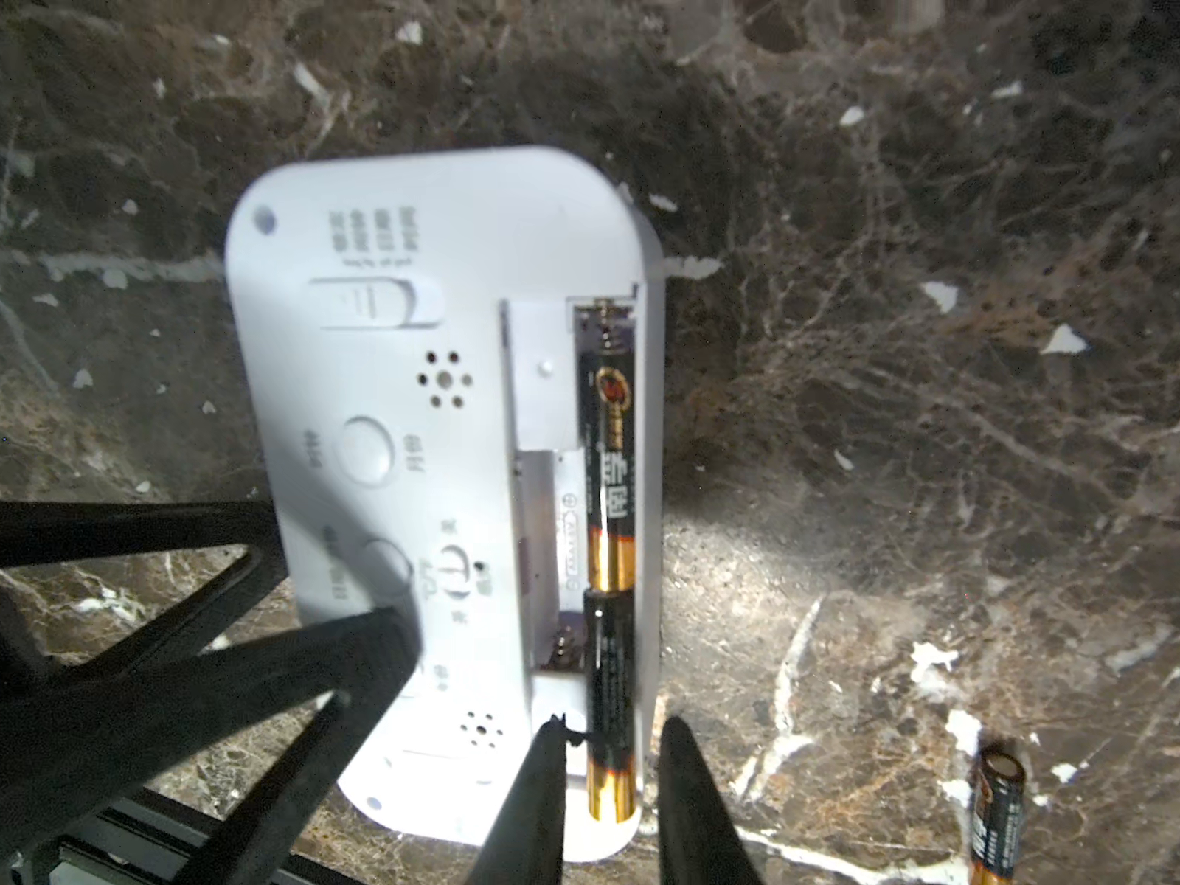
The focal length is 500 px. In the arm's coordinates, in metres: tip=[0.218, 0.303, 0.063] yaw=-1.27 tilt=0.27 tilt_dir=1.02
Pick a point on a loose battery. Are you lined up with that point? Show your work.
Loose battery: at (996, 813)
Going straight down, the gripper lands at: (614, 723)
Offset right in the image ≈ 0.097 m
Offset up in the image ≈ -0.047 m
Image right, in the arm's axes = (cos(yaw), sin(yaw)) = (cos(-1.27), sin(-1.27)) = (0.296, -0.955)
Image up, in the arm's axes = (-sin(yaw), cos(yaw)) = (0.955, 0.296)
Move = offset right · image right + offset up · image up = 0.097 · (0.296, -0.955) + (-0.047) · (0.955, 0.296) = (-0.016, -0.107) m
Target = tip + move = (0.218, 0.303) + (-0.016, -0.107) = (0.202, 0.196) m
Distance to move = √((-0.016)² + (-0.107)²) = 0.108 m
Lined up (within 0.02 m)? 0.108 ≥ 0.02, so no
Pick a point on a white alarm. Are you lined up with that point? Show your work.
White alarm: at (443, 366)
Going straight down, the gripper lands at: (614, 723)
Offset right in the image ≈ -0.030 m
Offset up in the image ≈ 0.066 m
Image right, in the arm's axes = (cos(yaw), sin(yaw)) = (cos(-1.27), sin(-1.27)) = (0.296, -0.955)
Image up, in the arm's axes = (-sin(yaw), cos(yaw)) = (0.955, 0.296)
Move = offset right · image right + offset up · image up = -0.030 · (0.296, -0.955) + 0.066 · (0.955, 0.296) = (0.054, 0.048) m
Target = tip + move = (0.218, 0.303) + (0.054, 0.048) = (0.272, 0.351) m
Distance to move = √(0.054² + 0.048²) = 0.072 m
Lined up (within 0.02 m)? 0.072 ≥ 0.02, so no
